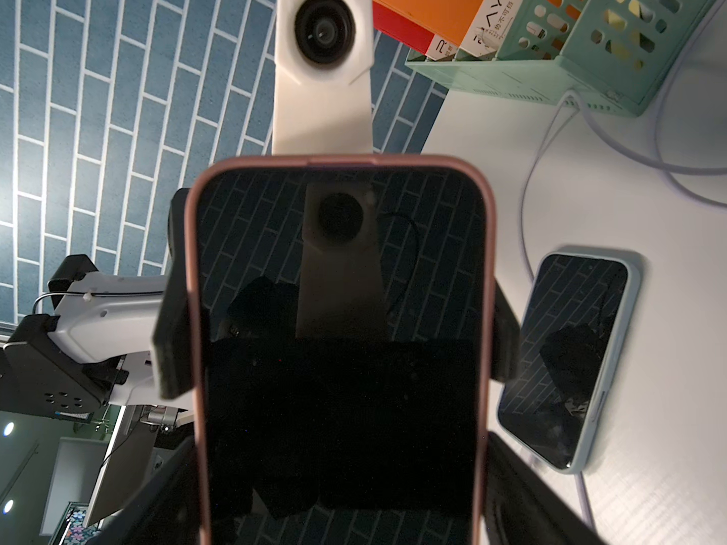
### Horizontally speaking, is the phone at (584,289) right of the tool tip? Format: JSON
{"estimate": true}

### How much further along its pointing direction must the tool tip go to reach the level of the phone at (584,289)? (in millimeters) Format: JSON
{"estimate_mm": 158}

